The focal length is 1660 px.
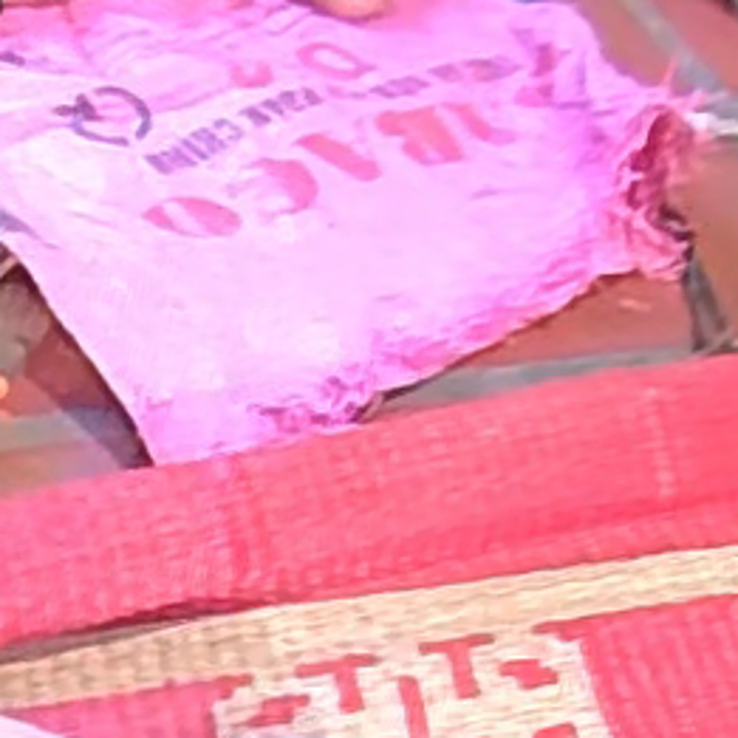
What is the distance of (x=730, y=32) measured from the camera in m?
1.024

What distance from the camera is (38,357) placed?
74.5 cm

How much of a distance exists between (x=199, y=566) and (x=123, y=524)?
0.107ft

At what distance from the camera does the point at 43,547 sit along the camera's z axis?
61.4cm

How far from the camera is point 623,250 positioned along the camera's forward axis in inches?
32.46

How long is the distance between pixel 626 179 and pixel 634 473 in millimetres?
200

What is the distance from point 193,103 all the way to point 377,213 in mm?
116

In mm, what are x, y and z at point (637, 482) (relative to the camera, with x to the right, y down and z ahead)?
(110, 46, 677)

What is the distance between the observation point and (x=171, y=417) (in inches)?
27.40

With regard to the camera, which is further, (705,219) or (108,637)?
(705,219)

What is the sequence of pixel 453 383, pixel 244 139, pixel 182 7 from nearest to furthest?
pixel 453 383 → pixel 244 139 → pixel 182 7

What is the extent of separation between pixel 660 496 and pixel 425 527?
10.4 centimetres

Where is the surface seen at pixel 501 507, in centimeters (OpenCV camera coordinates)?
(5.3, 5.5, 66.0)

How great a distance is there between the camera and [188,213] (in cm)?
82.3

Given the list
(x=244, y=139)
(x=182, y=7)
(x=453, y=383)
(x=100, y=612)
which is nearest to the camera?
(x=100, y=612)

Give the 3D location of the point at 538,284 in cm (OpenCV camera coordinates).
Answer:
(8.2, -4.1, 79.7)

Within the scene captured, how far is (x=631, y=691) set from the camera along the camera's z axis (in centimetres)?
61.0

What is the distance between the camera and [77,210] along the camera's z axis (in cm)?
81.0

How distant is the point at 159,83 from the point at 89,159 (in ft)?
0.220

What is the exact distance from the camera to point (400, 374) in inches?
29.60

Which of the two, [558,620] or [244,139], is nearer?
[558,620]

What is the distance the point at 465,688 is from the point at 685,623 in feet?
0.306

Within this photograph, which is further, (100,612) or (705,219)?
(705,219)
